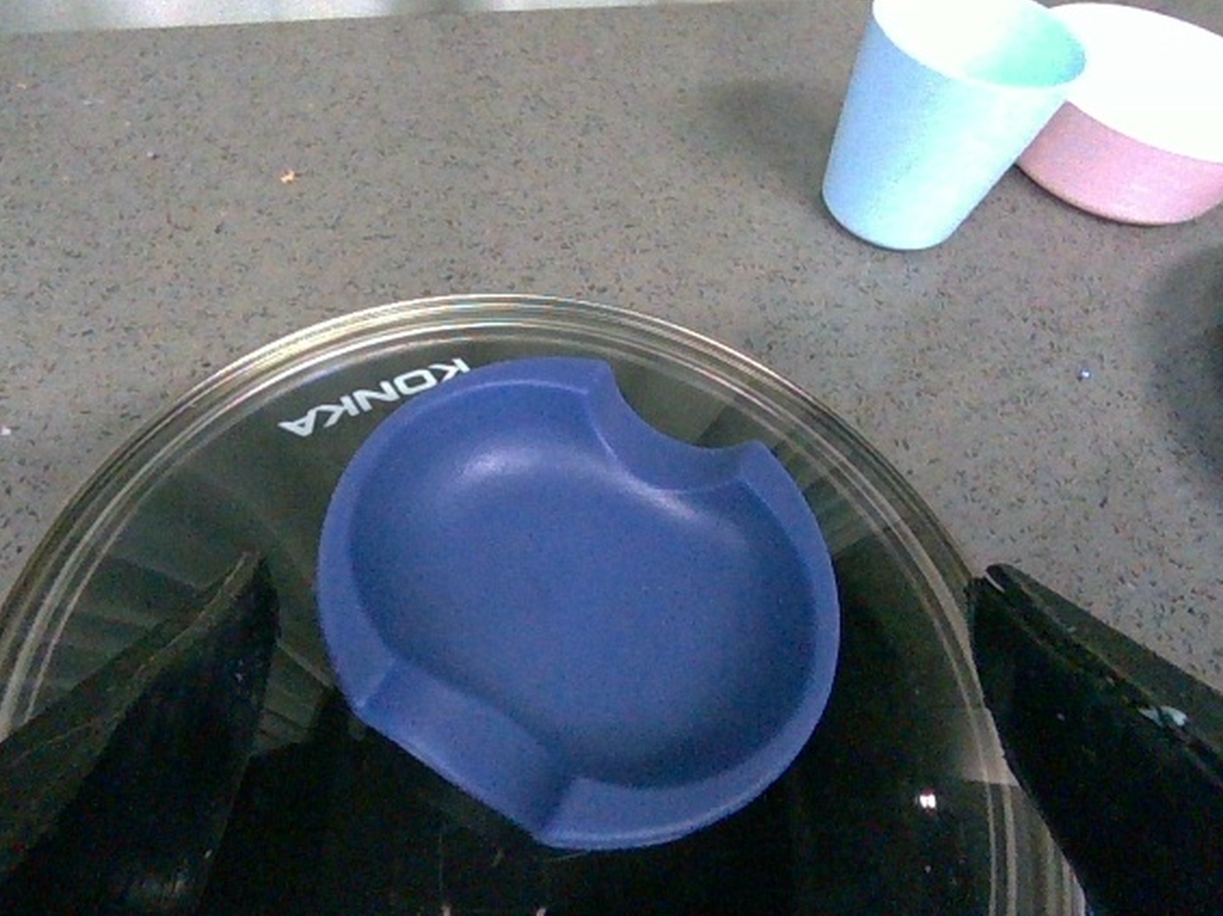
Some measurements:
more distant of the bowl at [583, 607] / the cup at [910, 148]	The cup.
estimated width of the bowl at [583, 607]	59 mm.
